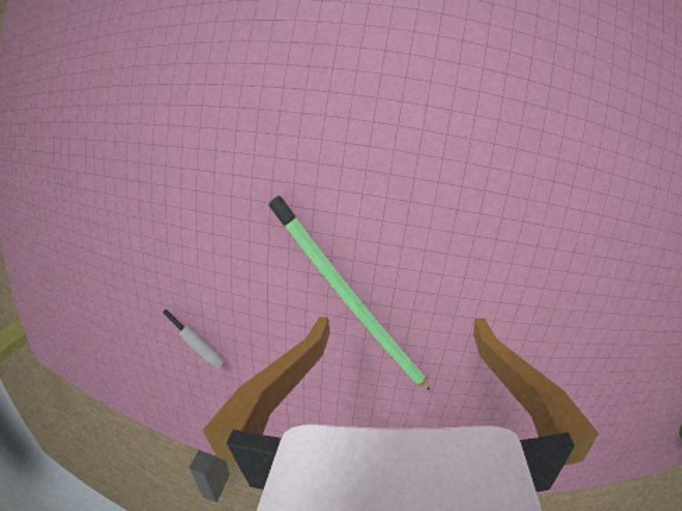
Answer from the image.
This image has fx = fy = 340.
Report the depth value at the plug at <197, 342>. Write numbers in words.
twenty-one centimetres
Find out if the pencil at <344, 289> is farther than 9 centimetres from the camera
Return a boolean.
true
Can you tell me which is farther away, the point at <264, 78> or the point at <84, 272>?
the point at <84, 272>
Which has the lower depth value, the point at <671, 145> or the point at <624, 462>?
the point at <671, 145>
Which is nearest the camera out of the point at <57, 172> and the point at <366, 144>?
the point at <366, 144>
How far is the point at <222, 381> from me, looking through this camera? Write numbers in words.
twenty-three centimetres
